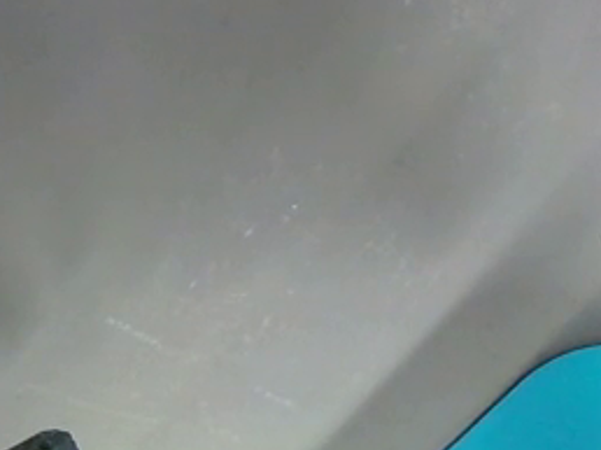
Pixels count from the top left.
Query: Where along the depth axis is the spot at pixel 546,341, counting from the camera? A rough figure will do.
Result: The camera is 19 cm from the spot at pixel 546,341.
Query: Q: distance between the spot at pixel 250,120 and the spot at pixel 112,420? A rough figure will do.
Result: Close to 6 cm.
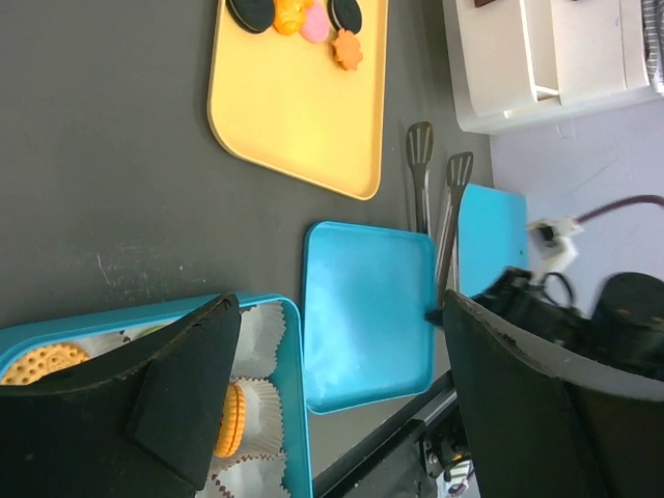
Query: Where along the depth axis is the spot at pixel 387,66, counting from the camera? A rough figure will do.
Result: The camera is 51 cm from the spot at pixel 387,66.
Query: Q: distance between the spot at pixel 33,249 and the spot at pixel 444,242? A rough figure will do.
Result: Close to 49 cm.
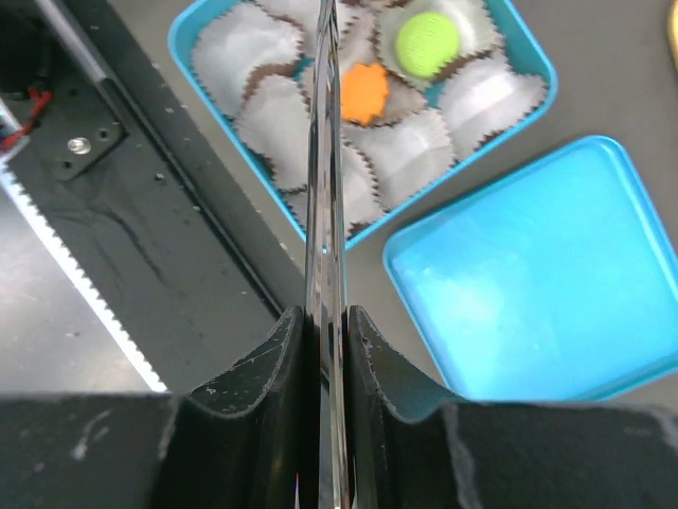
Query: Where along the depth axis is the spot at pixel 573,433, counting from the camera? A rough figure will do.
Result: The camera is 3 cm from the spot at pixel 573,433.
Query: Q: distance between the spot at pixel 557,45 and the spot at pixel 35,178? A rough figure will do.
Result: Close to 42 cm.
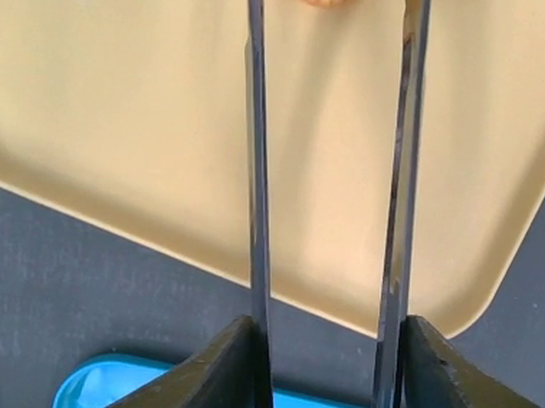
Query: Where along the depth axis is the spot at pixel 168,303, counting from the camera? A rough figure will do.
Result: The camera is 23 cm from the spot at pixel 168,303.
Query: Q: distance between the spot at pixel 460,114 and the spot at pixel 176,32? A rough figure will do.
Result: Close to 11 cm.
